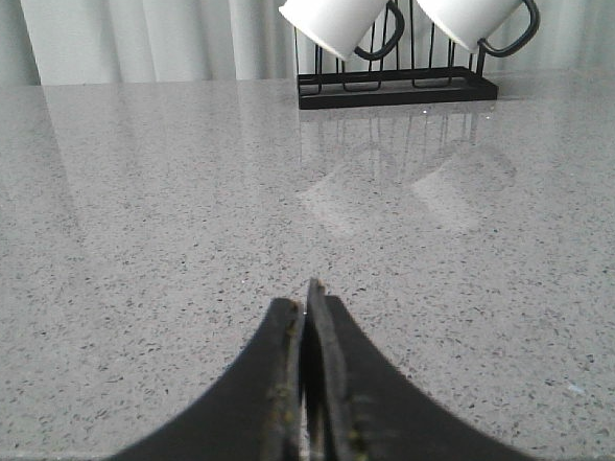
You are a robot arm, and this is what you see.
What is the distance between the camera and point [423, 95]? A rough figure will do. 58 centimeters
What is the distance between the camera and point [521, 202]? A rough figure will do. 35 centimeters
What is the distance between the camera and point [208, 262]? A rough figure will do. 29 centimeters
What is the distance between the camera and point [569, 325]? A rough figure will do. 23 centimeters
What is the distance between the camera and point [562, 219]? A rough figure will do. 32 centimeters
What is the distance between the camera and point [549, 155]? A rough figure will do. 42 centimeters
